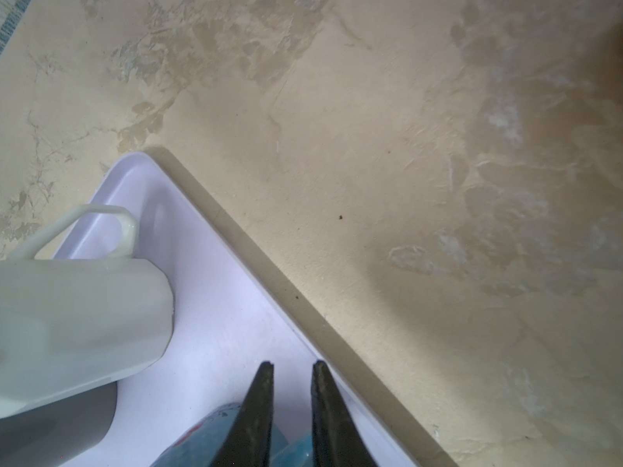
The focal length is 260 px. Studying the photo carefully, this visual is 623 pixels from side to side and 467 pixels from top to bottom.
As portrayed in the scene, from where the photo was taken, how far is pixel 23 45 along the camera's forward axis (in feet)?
1.072

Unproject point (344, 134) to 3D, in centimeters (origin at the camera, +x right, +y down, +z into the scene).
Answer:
(2.2, -6.4, 18.3)

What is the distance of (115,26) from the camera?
27.4cm

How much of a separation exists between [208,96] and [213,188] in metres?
0.079

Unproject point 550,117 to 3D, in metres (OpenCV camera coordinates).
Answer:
(0.129, -0.059, 0.152)

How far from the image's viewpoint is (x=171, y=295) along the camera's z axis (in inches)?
7.77

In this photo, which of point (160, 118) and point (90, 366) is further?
point (160, 118)

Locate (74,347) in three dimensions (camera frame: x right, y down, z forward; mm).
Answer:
(-128, 57, 133)

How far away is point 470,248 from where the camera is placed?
0.504 ft

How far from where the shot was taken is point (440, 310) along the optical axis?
0.504 feet

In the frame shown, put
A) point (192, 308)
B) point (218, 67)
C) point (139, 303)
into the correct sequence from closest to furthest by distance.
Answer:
point (139, 303), point (192, 308), point (218, 67)

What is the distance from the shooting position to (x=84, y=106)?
27.0cm

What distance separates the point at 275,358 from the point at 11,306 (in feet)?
0.450

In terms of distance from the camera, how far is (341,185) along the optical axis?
0.586 ft

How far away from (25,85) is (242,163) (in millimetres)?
359

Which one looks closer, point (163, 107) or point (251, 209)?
point (251, 209)

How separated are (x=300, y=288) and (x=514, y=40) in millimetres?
189

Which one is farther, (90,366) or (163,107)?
(163,107)

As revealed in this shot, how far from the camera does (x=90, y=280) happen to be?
14.9 cm

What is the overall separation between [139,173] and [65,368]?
15.4cm

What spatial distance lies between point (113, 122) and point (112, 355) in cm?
21.7

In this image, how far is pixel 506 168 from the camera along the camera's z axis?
15.4 cm

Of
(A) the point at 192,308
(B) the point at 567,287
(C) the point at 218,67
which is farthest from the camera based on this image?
(C) the point at 218,67
